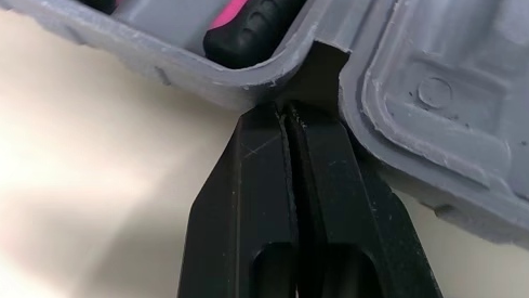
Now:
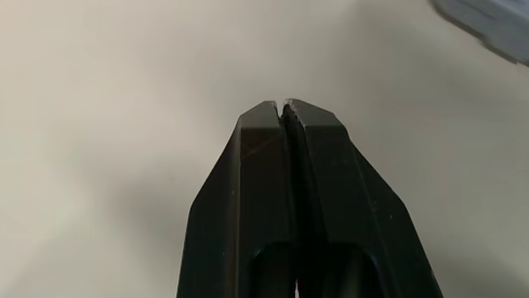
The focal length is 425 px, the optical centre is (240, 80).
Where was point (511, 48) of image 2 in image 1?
[165, 105]
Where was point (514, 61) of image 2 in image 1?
[176, 120]
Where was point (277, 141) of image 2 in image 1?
on the gripper
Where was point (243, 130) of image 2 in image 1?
on the gripper
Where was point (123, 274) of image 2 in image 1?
out of view
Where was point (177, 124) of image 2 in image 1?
out of view
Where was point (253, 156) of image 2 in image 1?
on the gripper
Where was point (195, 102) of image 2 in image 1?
out of view
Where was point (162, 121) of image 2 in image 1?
out of view
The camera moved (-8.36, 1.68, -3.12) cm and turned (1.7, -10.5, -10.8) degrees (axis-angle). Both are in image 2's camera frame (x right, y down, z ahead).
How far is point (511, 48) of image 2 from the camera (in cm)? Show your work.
In image 1: (165, 105)
Lens distortion: small
Corrected for the turn = (165, 105) rotated by (-1.7, 10.5, 10.8) degrees = (239, 110)
Disparity in x = 239 - 511 = -272 px
Pixels from centre = 239 - 240 = -1 px
Depth = (focal length * move right - pixels from centre * move ahead) / disparity = (425 * (-8.36) - (-1) * (-3.12)) / (-272) = (-3553 - 3.12) / (-272) = -3556.12 / (-272) = 13.1 cm
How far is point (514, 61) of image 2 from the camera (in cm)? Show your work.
In image 1: (176, 120)
Lens distortion: too large to triangulate
Depth: about 12.9 cm
